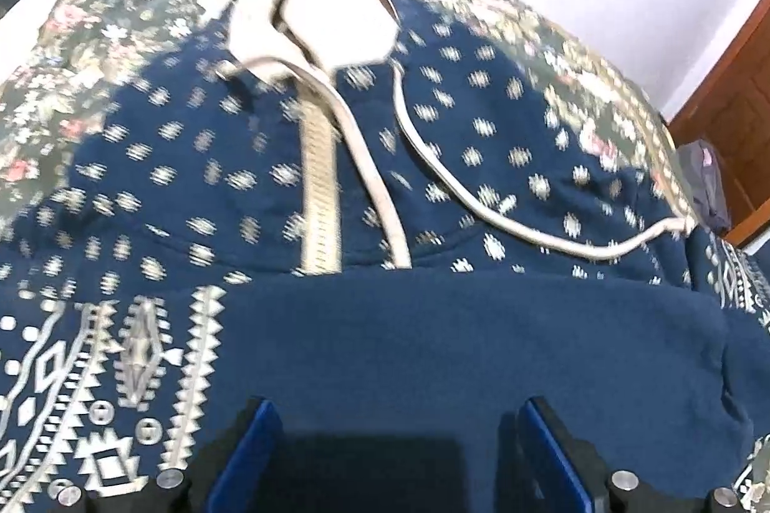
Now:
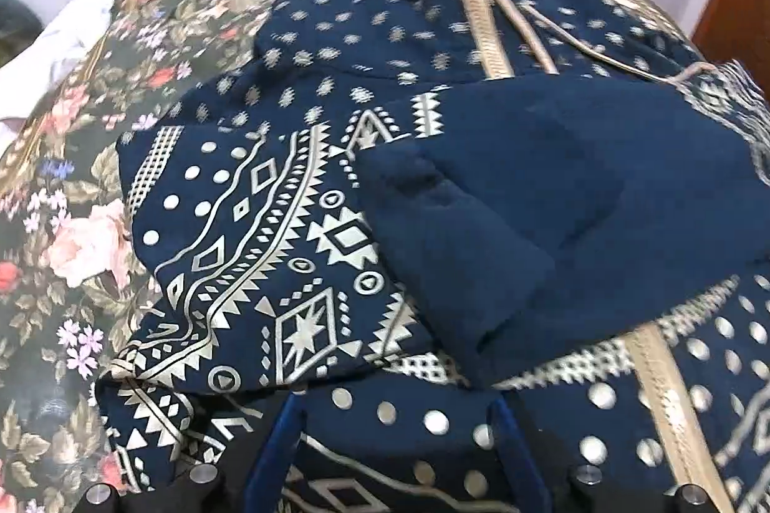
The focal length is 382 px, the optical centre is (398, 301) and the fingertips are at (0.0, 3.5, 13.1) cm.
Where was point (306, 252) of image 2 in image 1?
[72, 473]
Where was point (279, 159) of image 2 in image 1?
[68, 342]
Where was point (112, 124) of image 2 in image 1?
out of view
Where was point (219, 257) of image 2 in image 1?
[8, 463]
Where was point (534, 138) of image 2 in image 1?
[311, 384]
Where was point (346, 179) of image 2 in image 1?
[116, 391]
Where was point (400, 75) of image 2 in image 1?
[193, 248]
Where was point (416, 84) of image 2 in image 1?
[208, 267]
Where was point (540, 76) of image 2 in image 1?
[359, 276]
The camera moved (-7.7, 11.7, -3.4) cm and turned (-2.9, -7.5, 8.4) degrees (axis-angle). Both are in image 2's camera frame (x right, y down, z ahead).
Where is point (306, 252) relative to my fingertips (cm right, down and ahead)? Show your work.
In image 1: (72, 473)
Lens distortion: too large to triangulate
Depth ≈ 16.3 cm
Right of the camera = (x − centre x) × depth / focal length = (306 − 398) × 16.3 / 382 = -3.9 cm
Down from the camera = (y − centre y) × depth / focal length = (252 − 301) × 16.3 / 382 = -2.1 cm
Offset = (right, down, depth) − fingertips = (-3.9, -2.1, 16.3) − (0.0, 3.5, 13.1) = (-3.9, -5.6, 3.2) cm
If I closed now, would that point be between the fingertips? no
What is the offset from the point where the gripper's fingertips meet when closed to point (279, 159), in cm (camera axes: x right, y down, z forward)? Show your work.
In image 1: (68, 342)
Lens distortion: too large to triangulate
Depth ≈ 19.2 cm
Right of the camera ≈ -6.5 cm
Down from the camera ≈ -7.7 cm
Offset = (right, down, depth) − fingertips = (-6.5, -7.7, 19.2) − (0.0, 3.5, 13.1) = (-6.5, -11.2, 6.1) cm
If I closed now, would that point be between the fingertips? no
